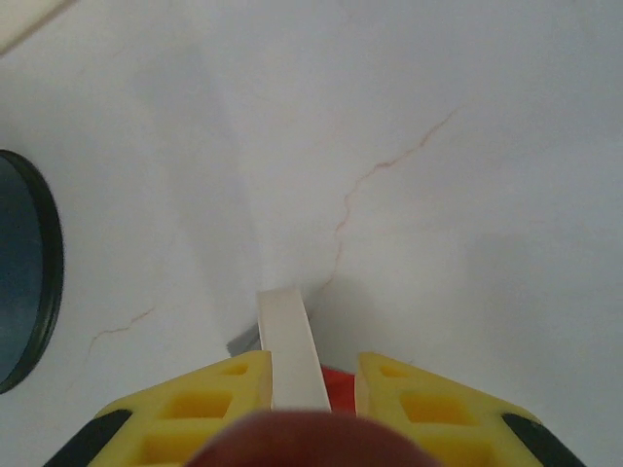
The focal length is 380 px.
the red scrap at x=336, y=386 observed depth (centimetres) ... 20
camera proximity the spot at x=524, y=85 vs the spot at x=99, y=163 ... spot at x=524, y=85
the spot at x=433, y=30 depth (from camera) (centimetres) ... 20
